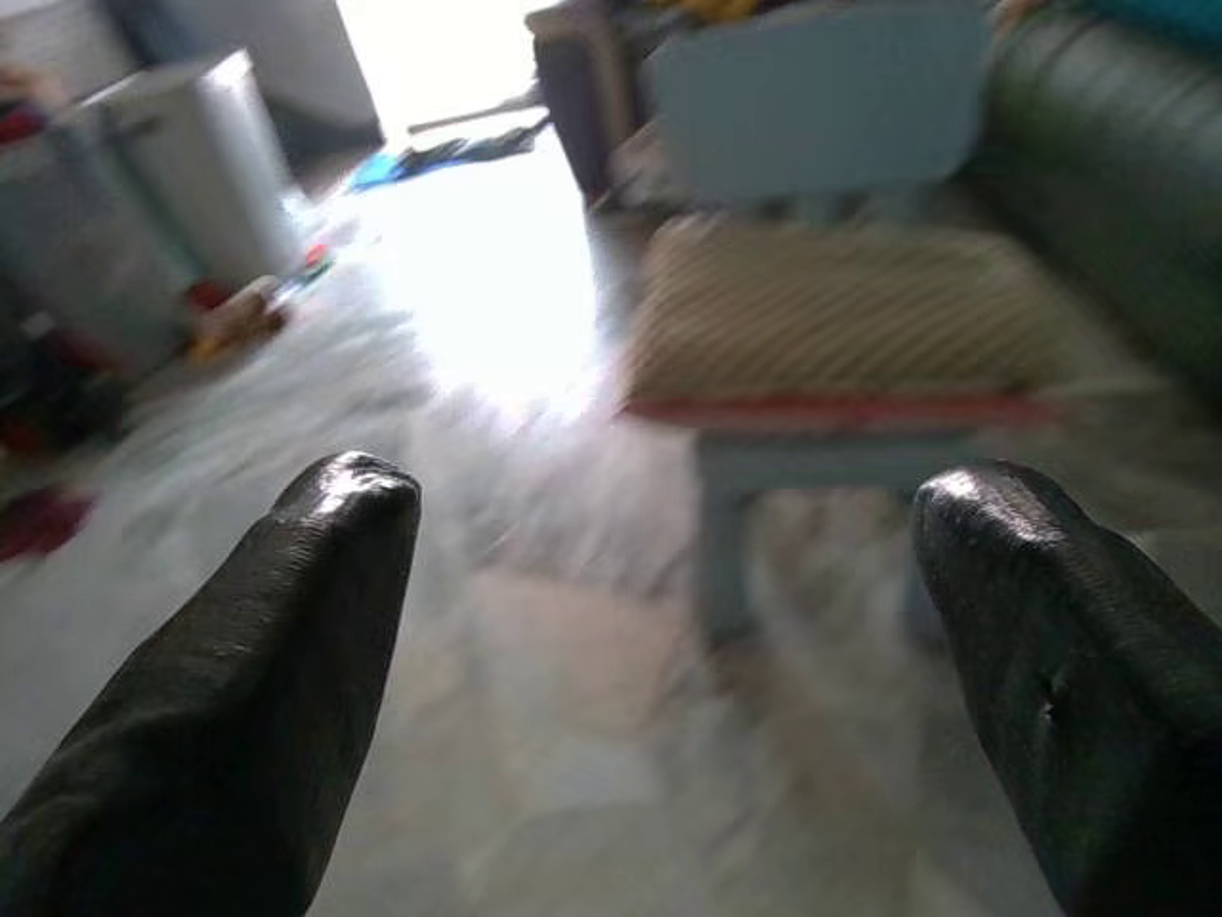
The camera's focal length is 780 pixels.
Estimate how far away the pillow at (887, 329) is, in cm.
79.3
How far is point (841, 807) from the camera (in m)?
0.834
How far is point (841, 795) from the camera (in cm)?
84.1
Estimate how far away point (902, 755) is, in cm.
86.0
